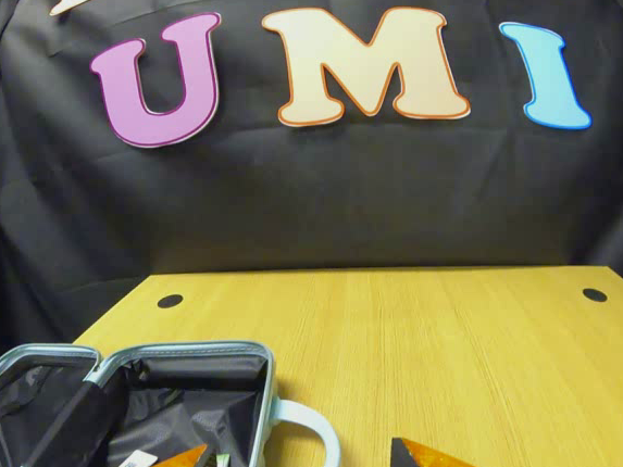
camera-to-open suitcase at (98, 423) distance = 30.0 cm
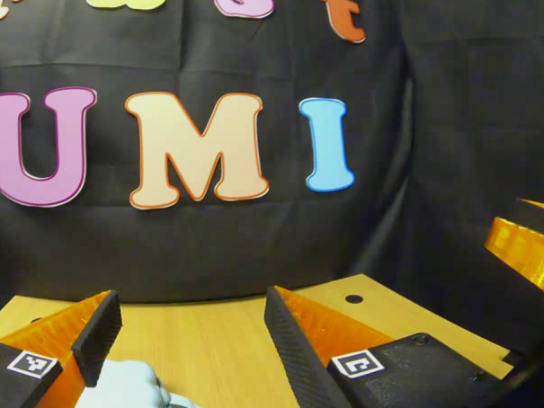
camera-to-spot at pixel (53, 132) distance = 48.2 cm
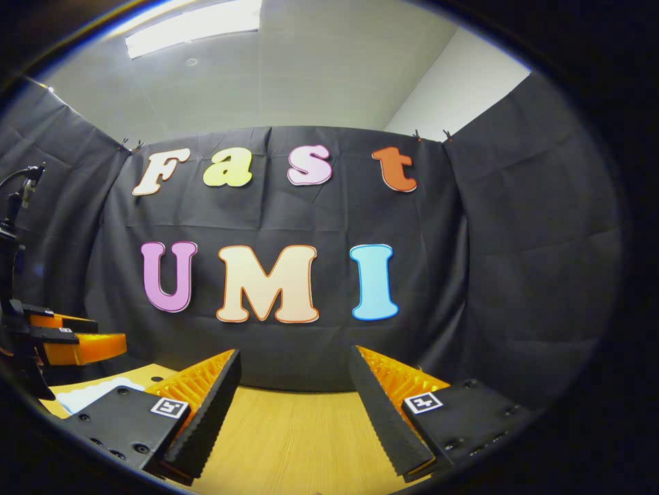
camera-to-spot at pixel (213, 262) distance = 70.0 cm
